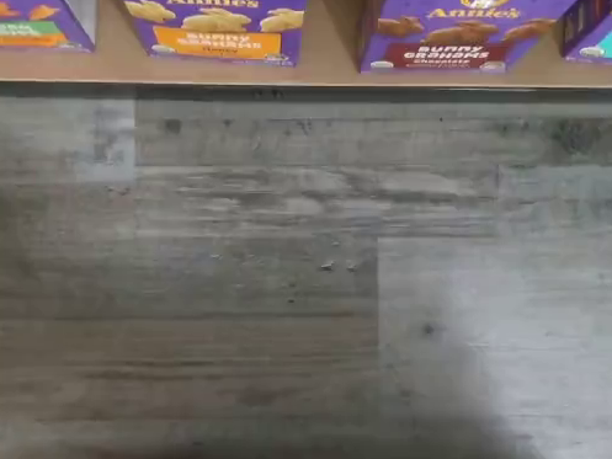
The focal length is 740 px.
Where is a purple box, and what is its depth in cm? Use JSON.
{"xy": [227, 25], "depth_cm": 59.3}
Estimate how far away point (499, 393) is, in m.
0.763
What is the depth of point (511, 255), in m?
0.766
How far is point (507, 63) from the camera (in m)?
0.665
